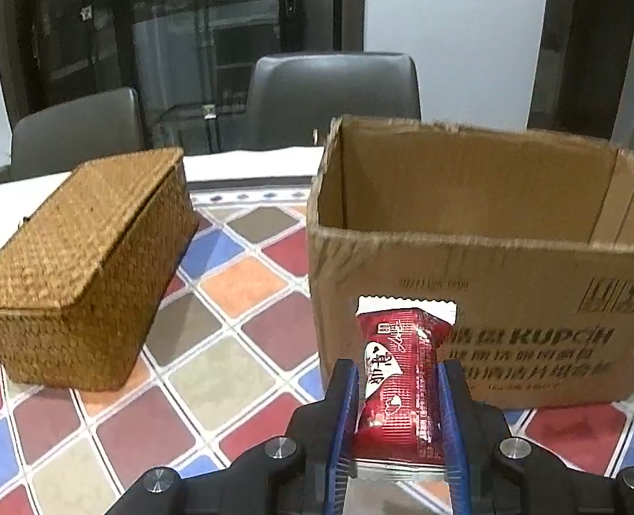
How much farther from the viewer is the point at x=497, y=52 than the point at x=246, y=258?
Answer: 28.4 inches.
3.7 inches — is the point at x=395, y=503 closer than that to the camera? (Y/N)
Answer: N.
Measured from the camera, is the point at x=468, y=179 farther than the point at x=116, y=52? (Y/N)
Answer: N.
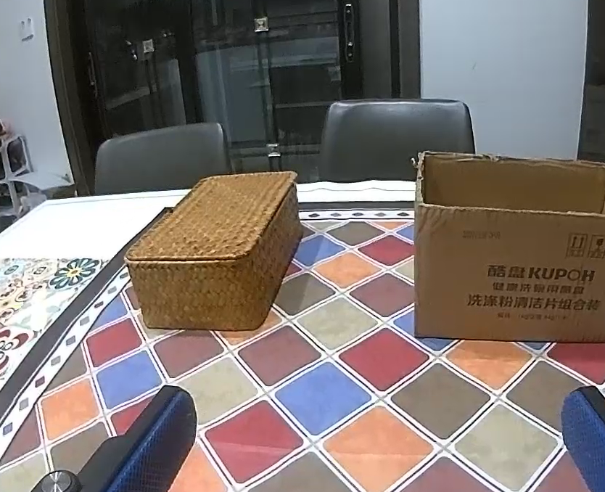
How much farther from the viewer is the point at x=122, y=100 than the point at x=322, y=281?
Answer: 52.8 inches.
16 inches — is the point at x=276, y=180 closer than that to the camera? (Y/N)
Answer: N.
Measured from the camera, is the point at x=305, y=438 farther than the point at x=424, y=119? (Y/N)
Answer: N.
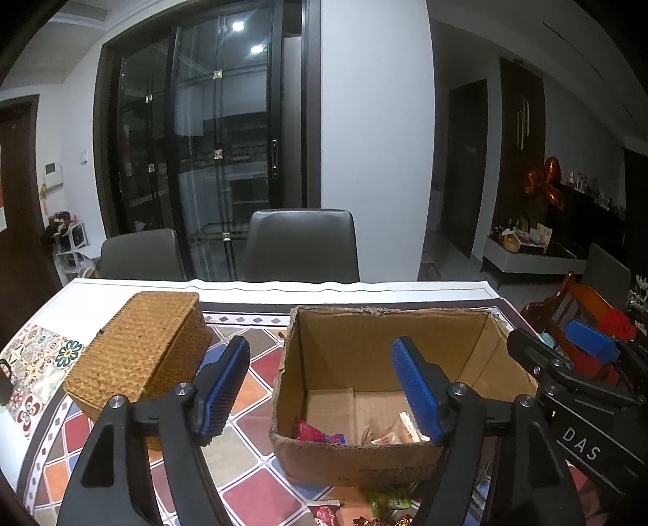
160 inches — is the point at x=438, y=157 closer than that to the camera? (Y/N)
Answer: Y.
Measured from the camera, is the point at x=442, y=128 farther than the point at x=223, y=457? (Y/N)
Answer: Y.
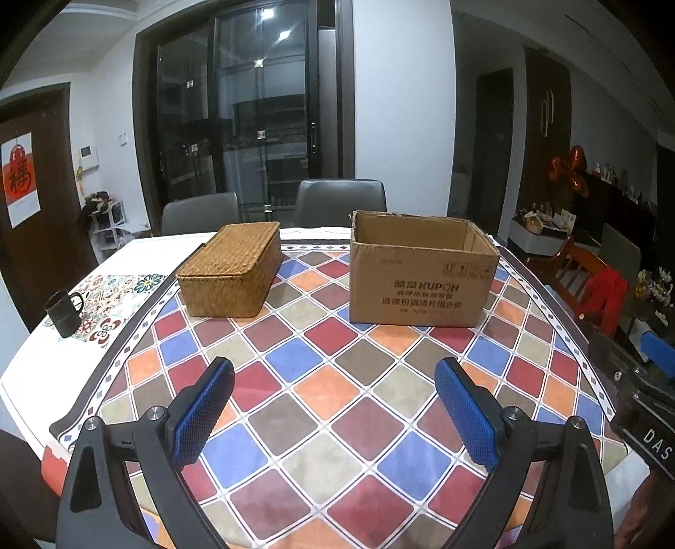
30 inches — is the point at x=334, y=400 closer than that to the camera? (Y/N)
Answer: Y.
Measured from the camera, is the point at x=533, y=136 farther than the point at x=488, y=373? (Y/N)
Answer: Y.
